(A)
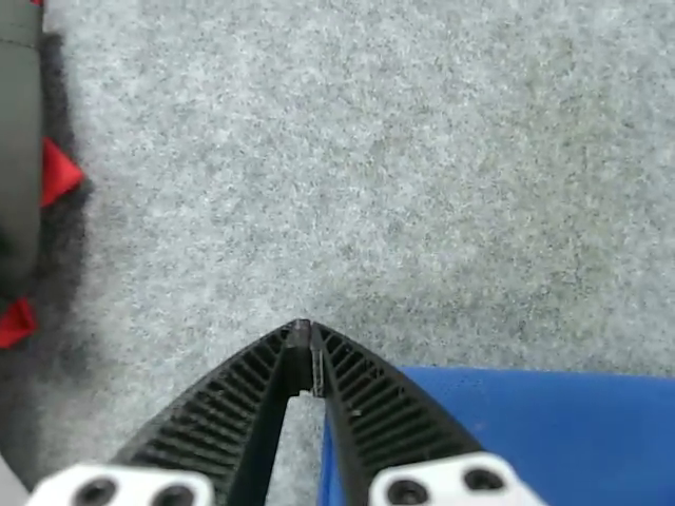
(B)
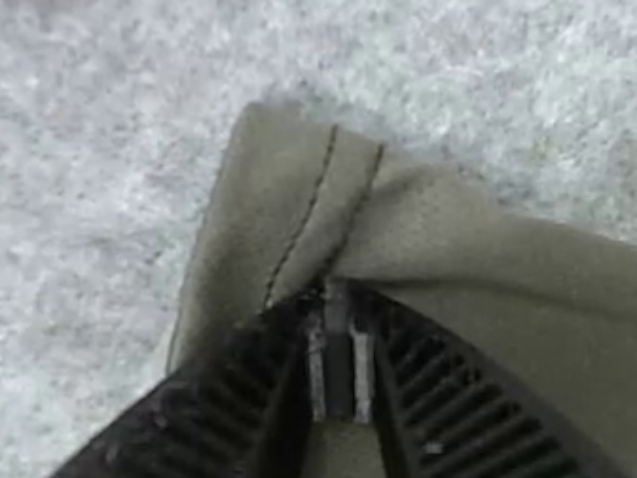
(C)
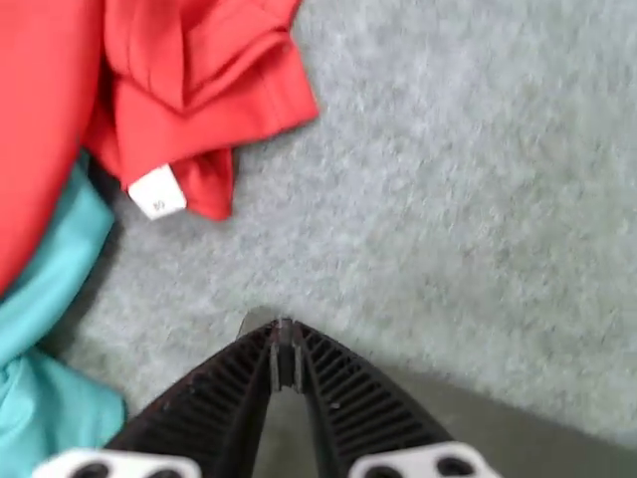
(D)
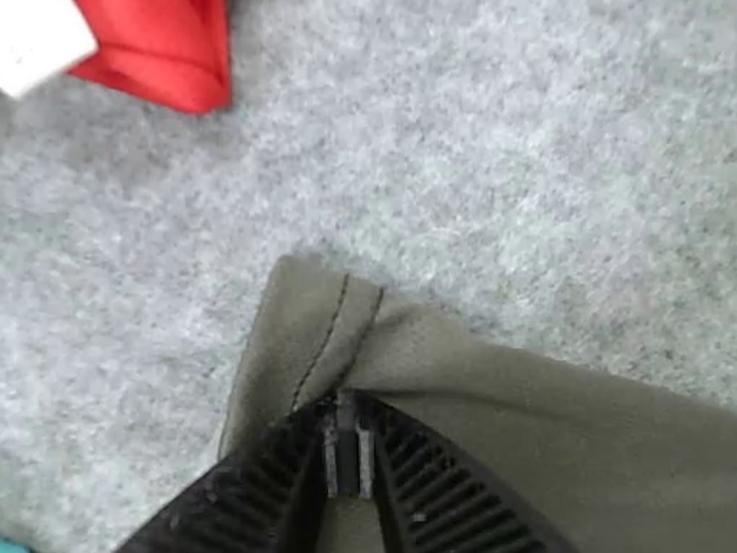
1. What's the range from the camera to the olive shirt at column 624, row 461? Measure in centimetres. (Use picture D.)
11.9
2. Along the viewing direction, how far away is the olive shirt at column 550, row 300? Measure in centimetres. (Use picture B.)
11.9
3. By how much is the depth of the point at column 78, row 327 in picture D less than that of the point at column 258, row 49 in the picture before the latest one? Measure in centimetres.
3.8
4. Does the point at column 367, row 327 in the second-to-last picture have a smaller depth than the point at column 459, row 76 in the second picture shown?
no
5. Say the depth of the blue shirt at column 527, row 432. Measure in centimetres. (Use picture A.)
13.2
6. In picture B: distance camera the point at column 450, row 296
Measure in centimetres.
12.1
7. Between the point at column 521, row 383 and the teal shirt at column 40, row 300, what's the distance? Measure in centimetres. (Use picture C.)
20.4
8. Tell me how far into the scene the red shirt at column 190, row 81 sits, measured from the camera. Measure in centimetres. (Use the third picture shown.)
15.6
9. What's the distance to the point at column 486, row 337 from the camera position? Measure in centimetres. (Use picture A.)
15.4
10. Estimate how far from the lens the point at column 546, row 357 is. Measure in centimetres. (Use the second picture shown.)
12.1
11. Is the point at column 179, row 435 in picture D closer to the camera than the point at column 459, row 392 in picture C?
yes
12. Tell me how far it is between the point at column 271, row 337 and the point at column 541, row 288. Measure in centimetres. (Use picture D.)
5.0
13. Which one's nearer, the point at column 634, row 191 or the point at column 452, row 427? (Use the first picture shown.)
point at column 452, row 427
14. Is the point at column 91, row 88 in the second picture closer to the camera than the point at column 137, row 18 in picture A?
yes
